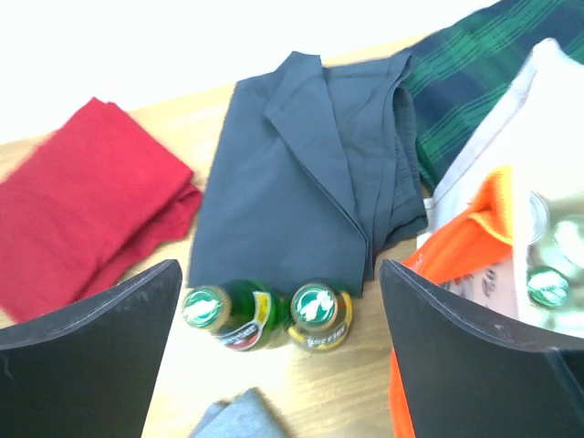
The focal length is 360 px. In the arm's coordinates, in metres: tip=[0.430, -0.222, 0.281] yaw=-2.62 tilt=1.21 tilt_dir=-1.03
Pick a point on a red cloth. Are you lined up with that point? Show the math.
Red cloth: at (87, 228)
Spot straight below the gripper: (294, 294)
Offset right in the image ≈ -0.264 m
Offset up in the image ≈ 0.105 m
Image right, in the arm's axes = (cos(yaw), sin(yaw)) = (cos(-2.62), sin(-2.62)) = (-0.867, -0.498)
Image up, in the arm's axes = (-sin(yaw), cos(yaw)) = (0.498, -0.867)
Move = offset right × image right + offset up × image up = -0.264 × (-0.867, -0.498) + 0.105 × (0.498, -0.867) = (0.281, 0.040) m
New position = tip + move = (0.430, -0.222) + (0.281, 0.040) = (0.711, -0.182) m
Distance to move = √(0.281² + 0.040²) = 0.284 m
Lined up (within 0.02 m)? 0.284 ≥ 0.02, so no
